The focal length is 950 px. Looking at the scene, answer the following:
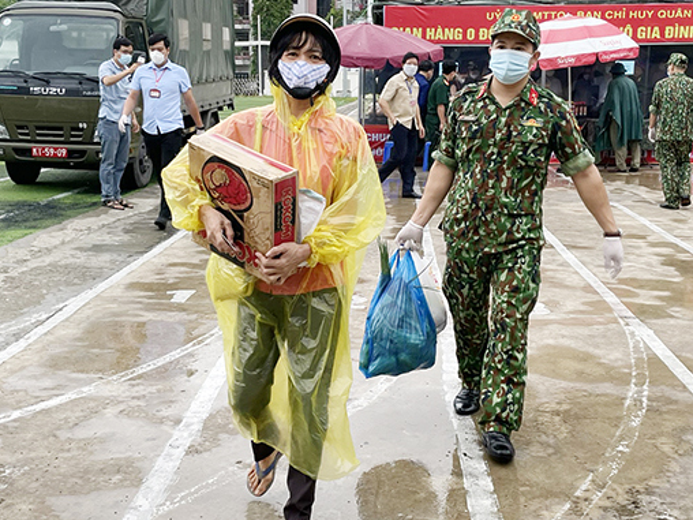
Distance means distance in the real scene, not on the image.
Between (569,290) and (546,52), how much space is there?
8.01 m

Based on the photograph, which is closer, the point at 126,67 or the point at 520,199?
the point at 520,199

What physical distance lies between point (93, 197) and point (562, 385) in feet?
29.4

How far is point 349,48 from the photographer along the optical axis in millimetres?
15075

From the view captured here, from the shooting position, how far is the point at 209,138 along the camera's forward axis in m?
3.30

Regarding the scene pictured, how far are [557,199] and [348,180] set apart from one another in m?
9.87

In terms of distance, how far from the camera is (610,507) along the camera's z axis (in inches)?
150

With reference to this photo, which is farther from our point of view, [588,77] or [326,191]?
[588,77]

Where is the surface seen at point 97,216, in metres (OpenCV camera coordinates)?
(-2.90, -0.51, 11.14)

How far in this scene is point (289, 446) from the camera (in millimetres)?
3457

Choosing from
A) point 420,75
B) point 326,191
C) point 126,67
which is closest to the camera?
point 326,191

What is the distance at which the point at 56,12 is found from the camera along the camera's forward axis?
12796 millimetres

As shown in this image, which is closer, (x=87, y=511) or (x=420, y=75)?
(x=87, y=511)

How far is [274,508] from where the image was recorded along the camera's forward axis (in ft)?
12.5

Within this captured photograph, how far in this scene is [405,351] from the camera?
4.25 meters

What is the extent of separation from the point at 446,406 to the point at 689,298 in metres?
3.17

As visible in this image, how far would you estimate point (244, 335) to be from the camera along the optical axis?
3.49 meters

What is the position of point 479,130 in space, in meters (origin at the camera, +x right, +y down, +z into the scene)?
(0.60, -0.59, 4.27)

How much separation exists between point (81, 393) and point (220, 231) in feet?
7.43

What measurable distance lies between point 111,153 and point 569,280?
6.12 meters

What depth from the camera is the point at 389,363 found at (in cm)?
427

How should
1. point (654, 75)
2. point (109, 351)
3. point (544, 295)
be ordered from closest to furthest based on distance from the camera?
point (109, 351) < point (544, 295) < point (654, 75)

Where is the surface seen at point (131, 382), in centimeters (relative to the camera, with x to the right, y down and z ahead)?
(-119, 68, 532)
